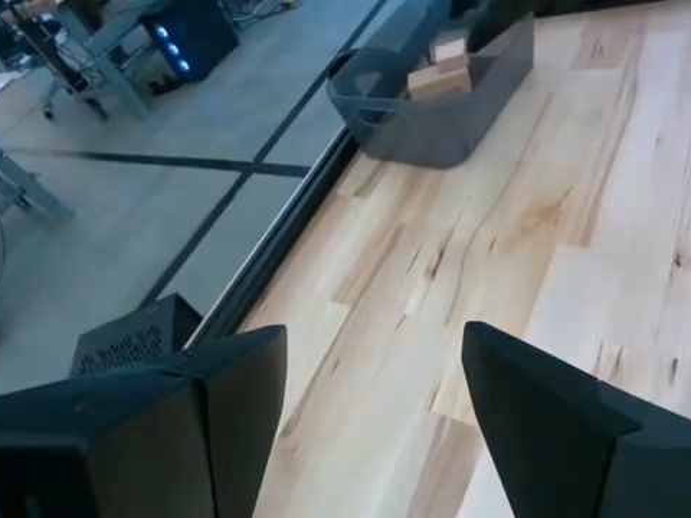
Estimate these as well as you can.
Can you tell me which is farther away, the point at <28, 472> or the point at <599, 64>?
the point at <599, 64>

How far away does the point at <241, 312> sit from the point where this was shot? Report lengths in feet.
about 1.4 ft

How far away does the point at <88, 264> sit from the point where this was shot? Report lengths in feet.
about 7.6 ft

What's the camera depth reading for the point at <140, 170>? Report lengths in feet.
about 9.0 ft

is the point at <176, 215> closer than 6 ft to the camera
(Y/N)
N

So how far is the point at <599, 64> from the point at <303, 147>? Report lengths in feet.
about 6.1 ft

